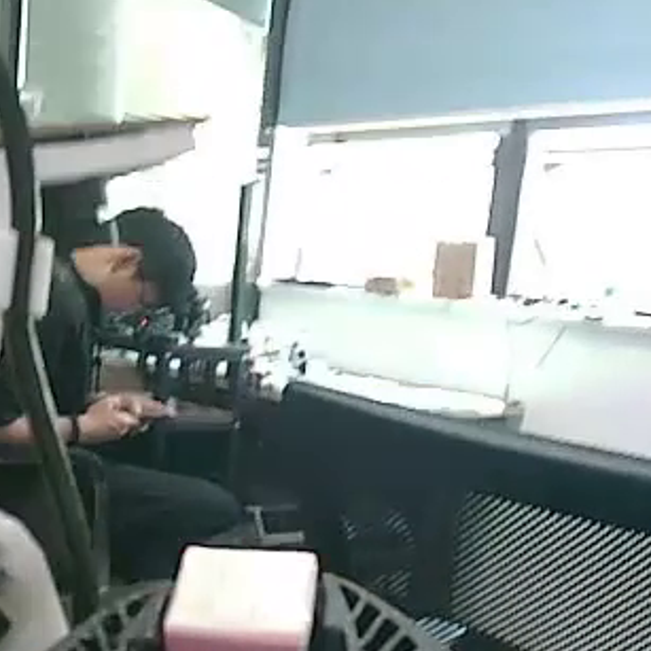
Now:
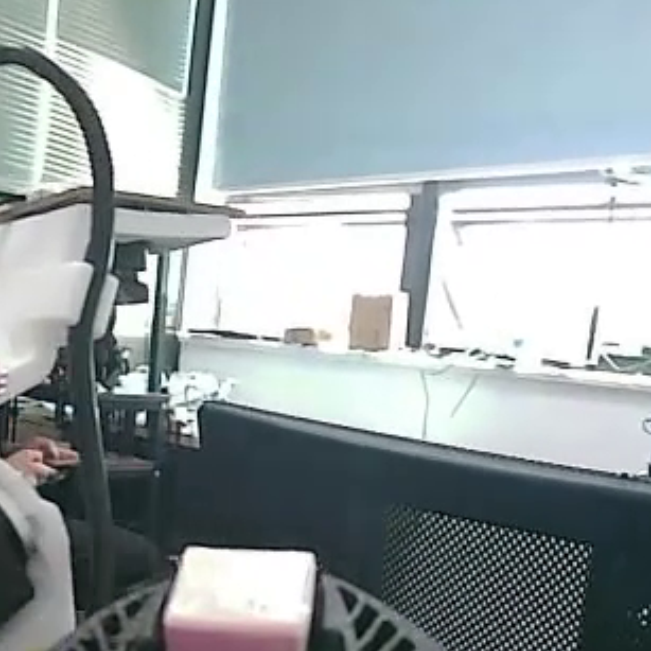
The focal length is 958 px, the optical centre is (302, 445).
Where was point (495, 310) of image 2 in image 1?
[586, 256]
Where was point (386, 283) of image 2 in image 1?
[472, 228]
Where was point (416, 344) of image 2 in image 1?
[502, 292]
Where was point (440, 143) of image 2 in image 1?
[532, 79]
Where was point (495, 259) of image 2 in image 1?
[587, 202]
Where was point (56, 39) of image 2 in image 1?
out of view
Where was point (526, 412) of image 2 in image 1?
[615, 362]
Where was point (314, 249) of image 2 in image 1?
[399, 192]
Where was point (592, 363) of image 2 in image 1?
out of view
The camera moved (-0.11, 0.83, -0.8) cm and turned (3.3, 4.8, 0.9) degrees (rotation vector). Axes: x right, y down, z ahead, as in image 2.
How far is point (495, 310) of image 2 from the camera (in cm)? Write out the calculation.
Match in image 1: (586, 256)
Lens distortion: small
Without the rotation = (586, 256) rotated by (-3.3, -4.8, -0.9) degrees = (496, 312)
Parallax in y = 312 - 310 = 2 px, too small to triangulate
Estimated depth ≈ 287.9 cm
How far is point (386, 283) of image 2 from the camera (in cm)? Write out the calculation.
Match in image 1: (472, 228)
Lens distortion: small
Without the rotation = (472, 228) rotated by (-3.3, -4.8, -0.9) degrees = (386, 285)
Parallax in y = 285 - 283 = 2 px, too small to triangulate
Estimated depth ≈ 313.6 cm
